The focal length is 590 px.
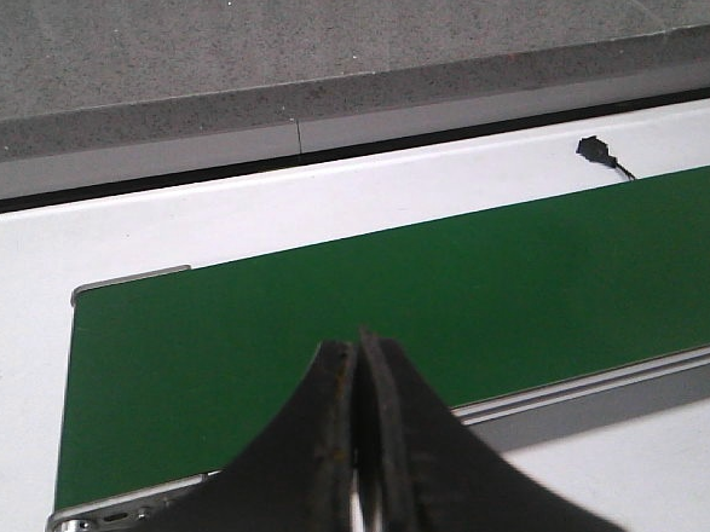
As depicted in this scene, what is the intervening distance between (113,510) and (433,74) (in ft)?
1.433

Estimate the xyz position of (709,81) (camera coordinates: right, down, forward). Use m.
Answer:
(0.389, -0.203, 0.650)

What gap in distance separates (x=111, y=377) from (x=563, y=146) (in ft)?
1.564

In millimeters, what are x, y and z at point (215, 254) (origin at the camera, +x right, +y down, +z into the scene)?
(-122, -10, 519)

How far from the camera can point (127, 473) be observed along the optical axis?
0.317 meters

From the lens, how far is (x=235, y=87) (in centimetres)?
52.5

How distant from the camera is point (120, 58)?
0.566m

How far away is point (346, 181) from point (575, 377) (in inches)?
12.15

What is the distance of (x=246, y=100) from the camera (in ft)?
1.748

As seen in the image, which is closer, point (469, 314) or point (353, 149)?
point (469, 314)

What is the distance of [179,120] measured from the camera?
0.534 metres

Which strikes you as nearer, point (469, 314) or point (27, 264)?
point (469, 314)

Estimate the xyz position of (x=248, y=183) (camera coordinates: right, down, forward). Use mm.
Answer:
(-105, -82, 584)

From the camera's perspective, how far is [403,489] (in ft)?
0.229

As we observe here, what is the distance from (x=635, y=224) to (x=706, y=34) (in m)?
0.294

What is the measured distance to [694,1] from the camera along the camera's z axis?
0.616 meters

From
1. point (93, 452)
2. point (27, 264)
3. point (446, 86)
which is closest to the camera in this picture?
point (93, 452)

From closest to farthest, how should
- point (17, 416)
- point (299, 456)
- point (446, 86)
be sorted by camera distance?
point (299, 456), point (17, 416), point (446, 86)

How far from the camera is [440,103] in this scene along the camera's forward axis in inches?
23.14

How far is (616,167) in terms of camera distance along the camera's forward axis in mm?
579

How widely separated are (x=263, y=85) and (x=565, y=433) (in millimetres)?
373

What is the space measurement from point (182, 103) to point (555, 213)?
0.330 meters

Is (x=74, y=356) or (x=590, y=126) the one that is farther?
(x=590, y=126)
